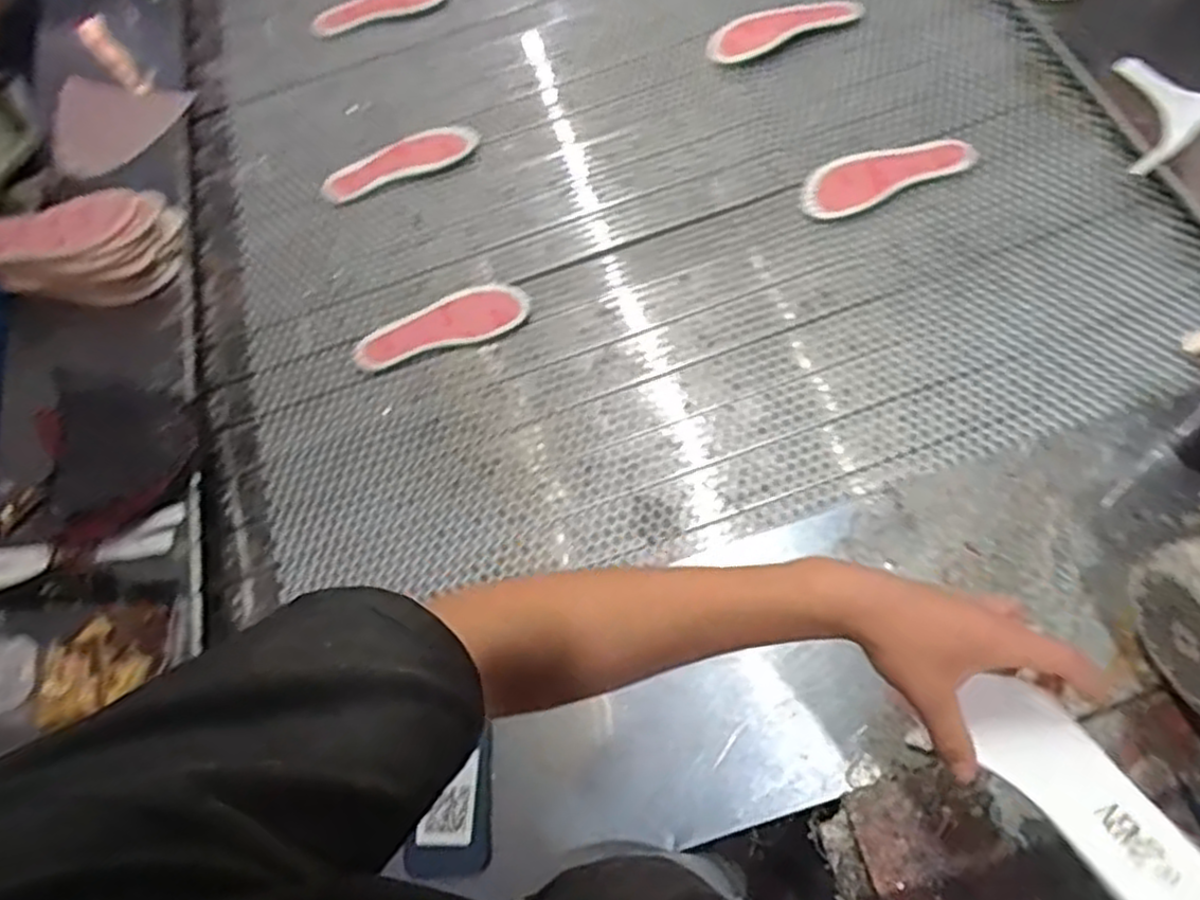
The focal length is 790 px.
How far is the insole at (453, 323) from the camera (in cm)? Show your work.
Edges: (353, 350), (530, 300)
True span ≈ 23.1 cm
Span in the image = √((530 − 353)² + (350 − 300)²) = 184 px
Depth = focal length × true span / span in the image = 790 × 23.1 / 184 = 99.2 cm
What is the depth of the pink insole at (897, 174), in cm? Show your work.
Edges: (800, 209), (967, 142)
True span ≈ 22.8 cm
Span in the image = √((967 − 800)² + (209 − 142)²) = 180 px
Depth = focal length × true span / span in the image = 790 × 22.8 / 180 = 100.1 cm
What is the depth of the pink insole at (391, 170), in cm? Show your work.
Edges: (321, 190), (480, 135)
True span ≈ 23.5 cm
Span in the image = √((480 − 321)² + (190 − 135)²) = 168 px
Depth = focal length × true span / span in the image = 790 × 23.5 / 168 = 110.5 cm
